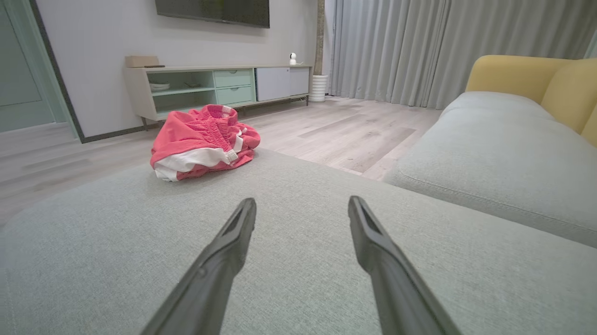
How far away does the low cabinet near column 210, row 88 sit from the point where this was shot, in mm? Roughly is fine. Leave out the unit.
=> 2009
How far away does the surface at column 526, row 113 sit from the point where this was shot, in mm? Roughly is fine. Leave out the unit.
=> 1089
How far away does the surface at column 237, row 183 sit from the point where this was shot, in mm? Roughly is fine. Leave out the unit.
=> 389
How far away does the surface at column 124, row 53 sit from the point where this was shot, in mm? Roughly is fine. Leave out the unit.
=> 1729
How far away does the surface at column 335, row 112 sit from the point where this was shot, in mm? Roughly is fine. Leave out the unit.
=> 2840
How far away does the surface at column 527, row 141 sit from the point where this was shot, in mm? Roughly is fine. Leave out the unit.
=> 656
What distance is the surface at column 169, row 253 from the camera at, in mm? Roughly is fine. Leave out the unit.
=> 252
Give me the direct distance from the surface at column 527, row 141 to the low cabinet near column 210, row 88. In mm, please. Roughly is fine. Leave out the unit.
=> 2121
